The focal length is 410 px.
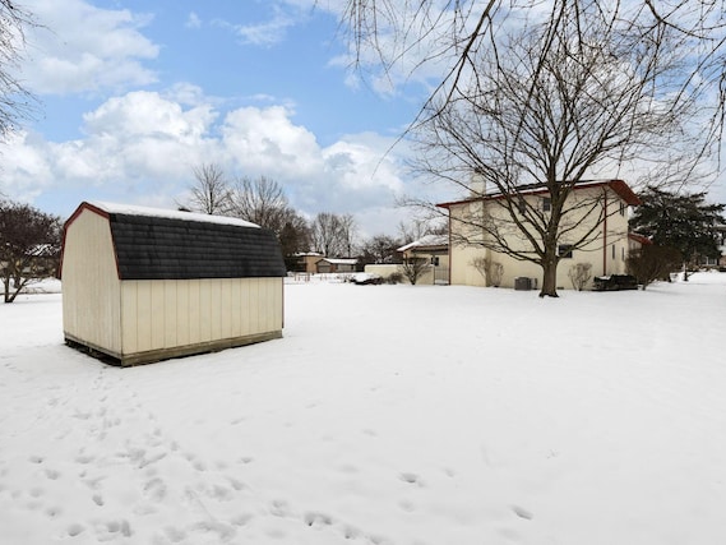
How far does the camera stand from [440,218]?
1881cm

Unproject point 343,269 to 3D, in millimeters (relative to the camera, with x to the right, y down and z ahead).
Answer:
(-3109, -409, 64689)

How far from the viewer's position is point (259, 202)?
142 ft

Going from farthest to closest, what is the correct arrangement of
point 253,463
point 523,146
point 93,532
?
1. point 523,146
2. point 253,463
3. point 93,532

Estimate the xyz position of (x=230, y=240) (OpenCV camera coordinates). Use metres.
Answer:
(-2.54, -0.61, 7.75)

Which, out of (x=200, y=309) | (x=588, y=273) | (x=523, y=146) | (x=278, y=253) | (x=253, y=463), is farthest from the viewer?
(x=588, y=273)

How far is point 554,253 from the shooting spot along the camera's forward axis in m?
16.5

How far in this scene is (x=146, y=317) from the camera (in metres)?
6.51

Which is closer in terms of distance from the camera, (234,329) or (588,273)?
(234,329)

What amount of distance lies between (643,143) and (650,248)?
941 cm

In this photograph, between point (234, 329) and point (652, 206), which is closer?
point (234, 329)

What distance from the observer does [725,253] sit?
57000 mm

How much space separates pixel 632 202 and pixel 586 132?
32.8 ft

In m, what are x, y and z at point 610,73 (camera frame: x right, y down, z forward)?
(1.91, -1.54, 3.14)

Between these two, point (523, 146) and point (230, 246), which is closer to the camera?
point (230, 246)

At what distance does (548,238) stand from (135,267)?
14755mm

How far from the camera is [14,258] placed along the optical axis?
17.5 metres

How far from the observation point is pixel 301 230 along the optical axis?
64.9 m

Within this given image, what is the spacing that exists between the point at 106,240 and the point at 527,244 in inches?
824

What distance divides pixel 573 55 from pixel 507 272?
22104 millimetres

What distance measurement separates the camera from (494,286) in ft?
78.2

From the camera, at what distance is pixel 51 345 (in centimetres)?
801

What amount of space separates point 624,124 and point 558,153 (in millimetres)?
3012
